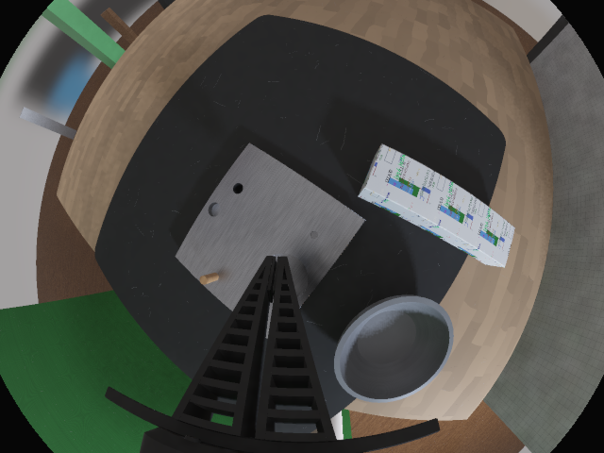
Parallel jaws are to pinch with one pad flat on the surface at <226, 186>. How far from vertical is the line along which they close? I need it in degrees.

0

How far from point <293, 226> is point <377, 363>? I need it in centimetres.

16

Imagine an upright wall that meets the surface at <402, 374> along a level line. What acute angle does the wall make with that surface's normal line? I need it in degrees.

56

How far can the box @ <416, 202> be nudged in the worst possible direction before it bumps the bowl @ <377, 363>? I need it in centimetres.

6

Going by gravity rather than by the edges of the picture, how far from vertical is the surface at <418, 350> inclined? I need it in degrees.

41

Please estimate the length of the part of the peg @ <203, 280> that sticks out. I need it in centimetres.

2

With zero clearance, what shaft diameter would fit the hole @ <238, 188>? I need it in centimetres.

1

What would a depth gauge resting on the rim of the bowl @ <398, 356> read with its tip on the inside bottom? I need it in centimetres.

4

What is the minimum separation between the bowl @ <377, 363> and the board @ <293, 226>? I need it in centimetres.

4

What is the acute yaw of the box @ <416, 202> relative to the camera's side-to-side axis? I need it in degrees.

25

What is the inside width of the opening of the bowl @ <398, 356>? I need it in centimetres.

10

